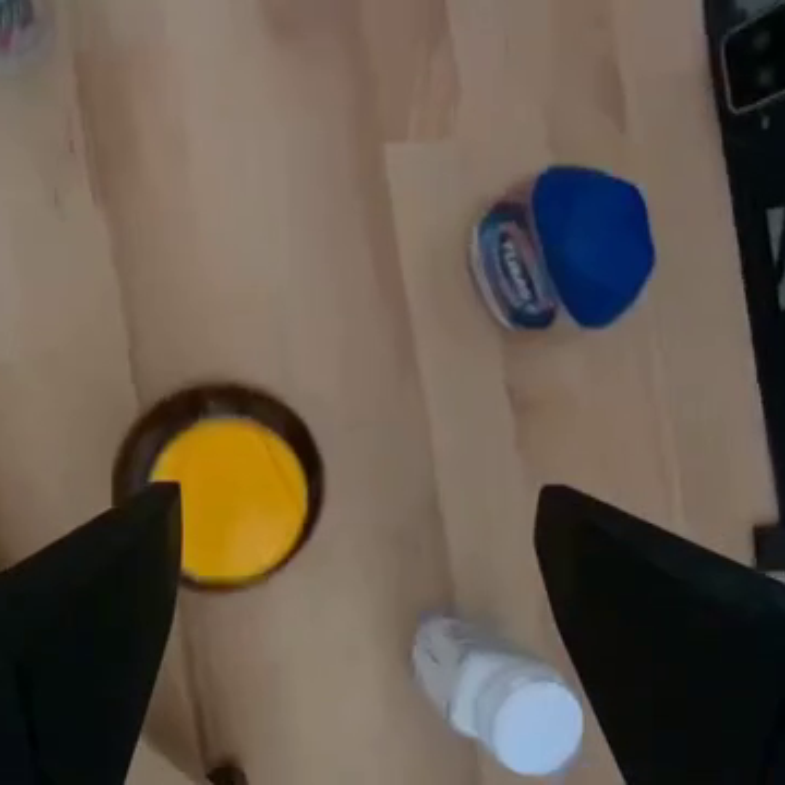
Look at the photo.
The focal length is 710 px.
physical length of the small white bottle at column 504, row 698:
9 cm
